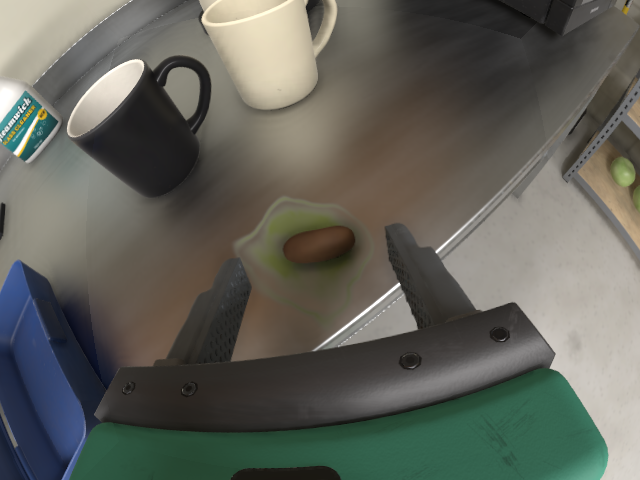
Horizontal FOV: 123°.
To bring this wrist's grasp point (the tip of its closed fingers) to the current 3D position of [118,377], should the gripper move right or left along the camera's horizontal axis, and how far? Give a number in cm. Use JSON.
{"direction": "left", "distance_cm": 5.5}

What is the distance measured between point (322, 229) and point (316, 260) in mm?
19

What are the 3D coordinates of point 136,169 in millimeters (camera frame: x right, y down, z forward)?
(-137, -53, 188)

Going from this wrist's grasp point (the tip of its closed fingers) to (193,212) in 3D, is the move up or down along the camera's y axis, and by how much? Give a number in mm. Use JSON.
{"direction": "up", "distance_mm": 31}

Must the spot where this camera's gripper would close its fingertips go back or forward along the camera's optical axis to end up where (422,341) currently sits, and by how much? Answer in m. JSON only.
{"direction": "back", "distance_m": 0.093}

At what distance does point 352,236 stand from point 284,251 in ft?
0.137

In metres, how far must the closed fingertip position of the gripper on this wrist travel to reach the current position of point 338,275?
0.037

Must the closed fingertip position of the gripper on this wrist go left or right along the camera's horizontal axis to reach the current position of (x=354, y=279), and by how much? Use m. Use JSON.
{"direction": "right", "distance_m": 0.024}

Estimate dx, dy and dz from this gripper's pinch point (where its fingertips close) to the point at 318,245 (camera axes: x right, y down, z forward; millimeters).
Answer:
(2, -6, 19)

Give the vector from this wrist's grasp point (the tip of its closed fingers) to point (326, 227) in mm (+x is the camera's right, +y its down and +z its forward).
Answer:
(7, -17, 27)

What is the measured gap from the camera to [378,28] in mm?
276

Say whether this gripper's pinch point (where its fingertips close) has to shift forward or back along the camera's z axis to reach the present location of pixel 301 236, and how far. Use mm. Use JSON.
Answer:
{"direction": "forward", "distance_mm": 24}

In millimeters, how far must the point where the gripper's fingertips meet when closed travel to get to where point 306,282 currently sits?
38

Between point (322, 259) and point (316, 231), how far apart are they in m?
0.017

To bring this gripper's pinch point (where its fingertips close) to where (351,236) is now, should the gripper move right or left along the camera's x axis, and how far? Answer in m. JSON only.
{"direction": "right", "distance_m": 0.021}

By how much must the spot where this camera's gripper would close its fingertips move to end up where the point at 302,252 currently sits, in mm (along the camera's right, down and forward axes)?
(-7, -2, 21)

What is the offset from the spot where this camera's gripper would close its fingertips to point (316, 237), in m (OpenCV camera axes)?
(0.001, -0.011, 0.019)

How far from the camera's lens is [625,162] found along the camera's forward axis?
2.737 ft

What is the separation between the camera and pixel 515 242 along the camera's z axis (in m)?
1.034

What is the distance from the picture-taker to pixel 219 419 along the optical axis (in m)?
0.051
